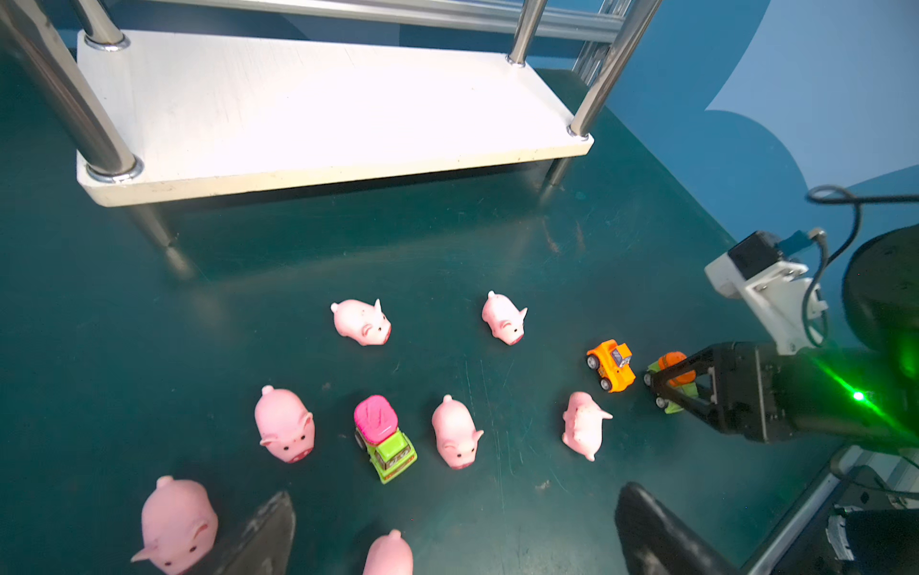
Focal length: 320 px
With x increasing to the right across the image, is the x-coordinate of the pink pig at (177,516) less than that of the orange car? Yes
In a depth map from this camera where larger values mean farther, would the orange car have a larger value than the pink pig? Yes
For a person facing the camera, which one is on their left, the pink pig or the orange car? The orange car
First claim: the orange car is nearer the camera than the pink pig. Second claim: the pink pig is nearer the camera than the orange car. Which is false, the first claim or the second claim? The first claim
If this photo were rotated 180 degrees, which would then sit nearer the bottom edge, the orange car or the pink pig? The orange car
